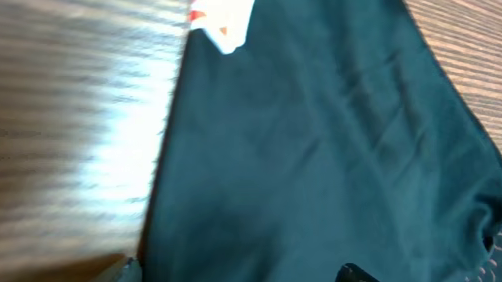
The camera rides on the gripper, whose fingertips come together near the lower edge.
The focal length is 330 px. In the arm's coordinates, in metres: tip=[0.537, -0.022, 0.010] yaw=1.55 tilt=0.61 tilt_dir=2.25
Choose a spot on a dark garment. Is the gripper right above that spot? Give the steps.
Dark garment: at (333, 168)
Where the gripper would land: (215, 257)
Offset right in the picture: about 0.052 m
Offset up in the picture: about 0.028 m
Picture right, in the arm's axes = (cos(yaw), sin(yaw)) = (cos(1.55), sin(1.55)) = (0.021, 1.000)
Picture up, in the arm's axes = (-sin(yaw), cos(yaw)) = (-1.000, 0.021)
Move = offset right * picture right + offset up * picture up = 0.052 * (0.021, 1.000) + 0.028 * (-1.000, 0.021) = (-0.027, 0.053) m
Target = tip + move = (0.537, -0.022) + (-0.027, 0.053) = (0.510, 0.031) m
Length of the move = sqrt((-0.027)^2 + 0.053^2) = 0.059 m
Lined up (within 0.02 m)? 0.059 >= 0.02, so no
